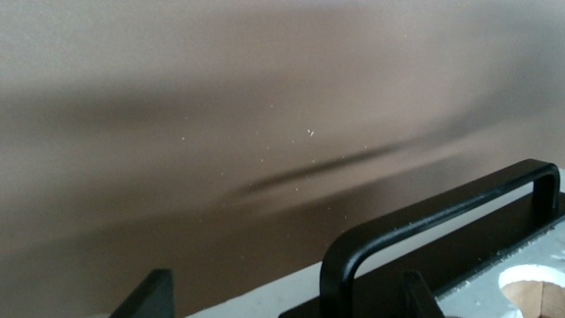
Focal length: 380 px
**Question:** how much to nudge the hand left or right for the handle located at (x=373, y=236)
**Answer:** right 3.6 cm

